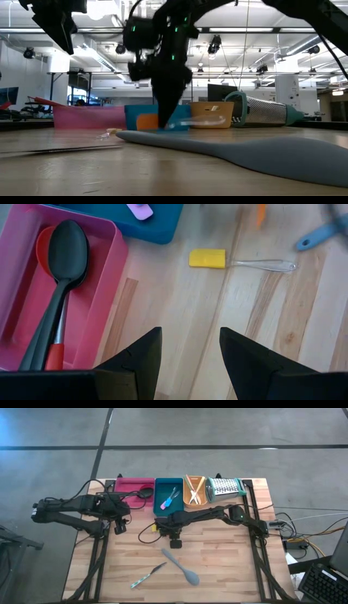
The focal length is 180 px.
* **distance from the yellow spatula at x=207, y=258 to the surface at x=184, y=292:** 6.6 cm.
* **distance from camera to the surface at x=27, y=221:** 30.2 cm.
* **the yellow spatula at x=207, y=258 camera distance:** 29.3 cm.
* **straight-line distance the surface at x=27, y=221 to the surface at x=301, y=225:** 46.0 cm.
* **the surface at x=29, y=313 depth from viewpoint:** 32.9 cm.
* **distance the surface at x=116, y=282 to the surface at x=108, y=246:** 7.2 cm.
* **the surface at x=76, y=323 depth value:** 32.0 cm.
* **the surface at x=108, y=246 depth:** 32.1 cm.
